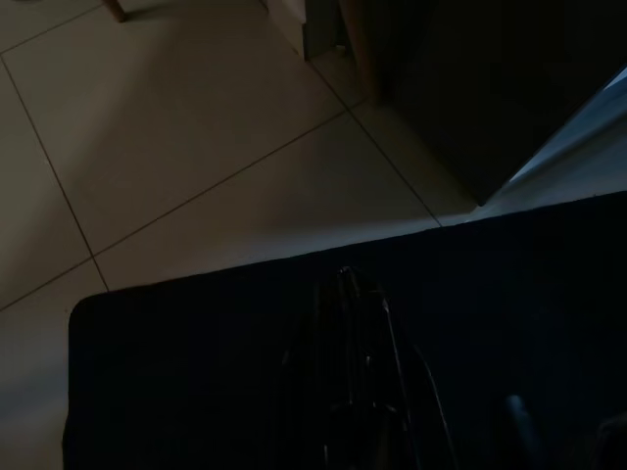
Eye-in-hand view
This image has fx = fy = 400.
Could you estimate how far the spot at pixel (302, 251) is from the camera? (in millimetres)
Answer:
755 mm, roughly.
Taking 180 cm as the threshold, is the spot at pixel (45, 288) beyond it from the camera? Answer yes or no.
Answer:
No.
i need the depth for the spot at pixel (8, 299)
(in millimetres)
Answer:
Looks like 714 mm.
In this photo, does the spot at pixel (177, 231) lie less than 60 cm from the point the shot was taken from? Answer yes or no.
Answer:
No.
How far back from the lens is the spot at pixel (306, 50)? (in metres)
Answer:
About 0.855 m from the camera.
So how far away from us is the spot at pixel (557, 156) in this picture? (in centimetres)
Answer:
Roughly 75.2 cm from the viewpoint.
